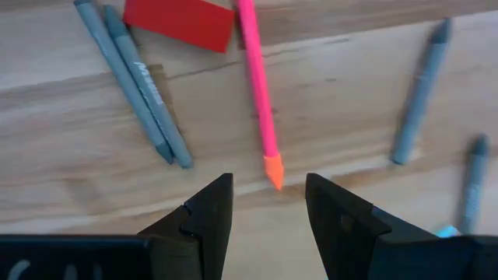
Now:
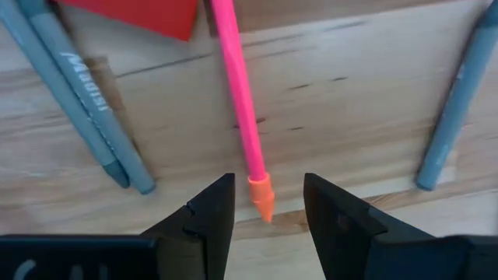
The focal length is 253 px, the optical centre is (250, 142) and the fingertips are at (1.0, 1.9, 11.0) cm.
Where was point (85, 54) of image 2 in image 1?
[148, 63]
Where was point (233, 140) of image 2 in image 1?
[253, 127]
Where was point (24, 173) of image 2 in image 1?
[94, 153]
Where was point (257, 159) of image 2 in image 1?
[271, 140]
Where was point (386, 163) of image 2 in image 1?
[368, 144]
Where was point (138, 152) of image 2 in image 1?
[181, 136]
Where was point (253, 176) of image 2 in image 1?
[268, 153]
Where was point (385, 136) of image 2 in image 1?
[367, 123]
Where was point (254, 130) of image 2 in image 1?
[271, 119]
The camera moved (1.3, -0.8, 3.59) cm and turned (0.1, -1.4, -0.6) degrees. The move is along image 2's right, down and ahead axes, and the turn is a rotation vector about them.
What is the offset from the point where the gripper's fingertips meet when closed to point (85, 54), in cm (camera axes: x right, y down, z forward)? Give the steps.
Match in image 1: (148, 63)
Lens distortion: small
With the camera's turn undone = (148, 63) rotated by (-0.1, 1.4, 0.6) degrees = (156, 63)
Parallax in x = 156 − 85 = 71 px
Pixels from centre = 156 − 250 = -94 px
Depth = (focal length × move right − pixels from centre × move ahead) ÷ parallax = (253 × 1.3 − (-94) × 3.59) ÷ 71 = (328.9 − (-337.46)) ÷ 71 = 666.36 ÷ 71 = 9.4 cm
Right of the camera = (x − centre x) × depth ÷ focal length = (85 − 250) × 9.4 ÷ 253 = -6.1 cm
Down from the camera = (y − centre y) × depth ÷ focal length = (54 − 142) × 9.4 ÷ 253 = -3.3 cm
Offset = (right, down, depth) − fingertips = (-6.1, -3.3, 9.4) − (1.0, 1.9, 11.0) = (-7.1, -5.2, -1.6) cm
Would closing now pinch that exact spot? no
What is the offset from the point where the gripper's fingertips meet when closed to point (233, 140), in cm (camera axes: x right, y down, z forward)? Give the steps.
Match in image 1: (253, 127)
Lens distortion: small
With the camera's turn undone = (253, 127) rotated by (-0.1, 1.4, 0.6) degrees = (259, 127)
Parallax in x = 259 − 233 = 26 px
Pixels from centre = 259 − 250 = 9 px
Depth = (focal length × move right − pixels from centre × move ahead) ÷ parallax = (253 × 1.3 − 9 × 3.59) ÷ 26 = (328.9 − 32.31) ÷ 26 = 296.59 ÷ 26 = 11.4 cm
Right of the camera = (x − centre x) × depth ÷ focal length = (233 − 250) × 11.4 ÷ 253 = -0.8 cm
Down from the camera = (y − centre y) × depth ÷ focal length = (140 − 142) × 11.4 ÷ 253 = -0.1 cm
Offset = (right, down, depth) − fingertips = (-0.8, -0.1, 11.4) − (1.0, 1.9, 11.0) = (-1.8, -2.0, 0.4) cm
Would closing now pinch that exact spot? maybe
